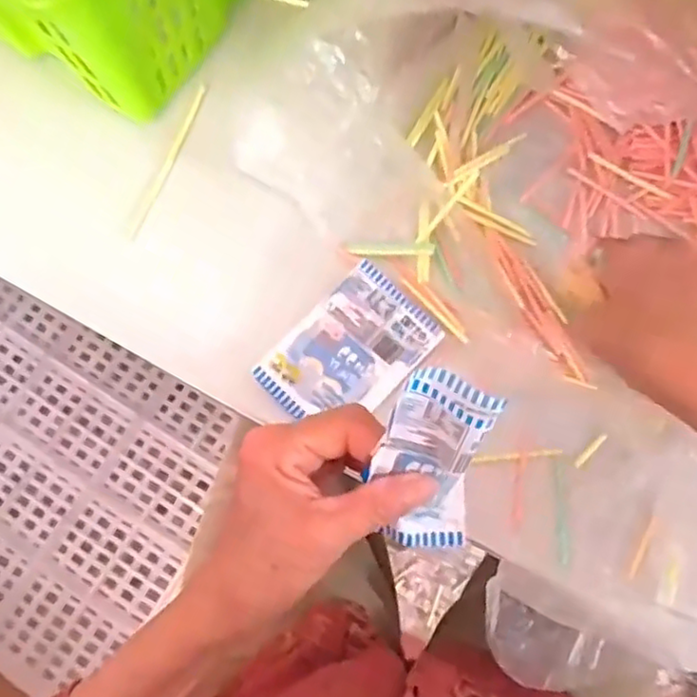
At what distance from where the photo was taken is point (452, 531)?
32.4cm

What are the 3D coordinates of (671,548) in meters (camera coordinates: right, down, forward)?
(0.186, 0.115, 0.380)

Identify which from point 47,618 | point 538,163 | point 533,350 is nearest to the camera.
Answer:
point 533,350

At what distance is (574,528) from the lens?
1.289 ft

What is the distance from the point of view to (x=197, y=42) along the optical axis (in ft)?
1.54

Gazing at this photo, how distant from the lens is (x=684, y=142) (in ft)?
1.42

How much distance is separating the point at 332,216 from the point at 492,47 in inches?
6.35

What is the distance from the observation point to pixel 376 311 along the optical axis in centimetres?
42.8

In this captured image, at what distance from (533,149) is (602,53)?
0.529 feet

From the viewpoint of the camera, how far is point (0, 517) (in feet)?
2.46

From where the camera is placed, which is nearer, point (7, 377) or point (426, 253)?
point (426, 253)

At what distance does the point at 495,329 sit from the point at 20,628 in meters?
0.62

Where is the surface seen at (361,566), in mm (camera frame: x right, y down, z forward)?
(11, 189, 574)

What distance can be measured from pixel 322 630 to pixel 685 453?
27.8 cm

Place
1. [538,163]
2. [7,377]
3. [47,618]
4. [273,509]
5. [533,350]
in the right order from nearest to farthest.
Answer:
1. [273,509]
2. [533,350]
3. [538,163]
4. [47,618]
5. [7,377]

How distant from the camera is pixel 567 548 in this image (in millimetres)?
389

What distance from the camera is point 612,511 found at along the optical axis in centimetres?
39.3

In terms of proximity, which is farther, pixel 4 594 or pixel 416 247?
pixel 4 594

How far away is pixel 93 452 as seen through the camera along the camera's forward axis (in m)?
0.76

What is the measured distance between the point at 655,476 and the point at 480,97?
0.28 m

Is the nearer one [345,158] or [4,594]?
[345,158]

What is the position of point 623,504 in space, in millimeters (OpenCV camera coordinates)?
(163, 93, 393)

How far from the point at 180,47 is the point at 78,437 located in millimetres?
485
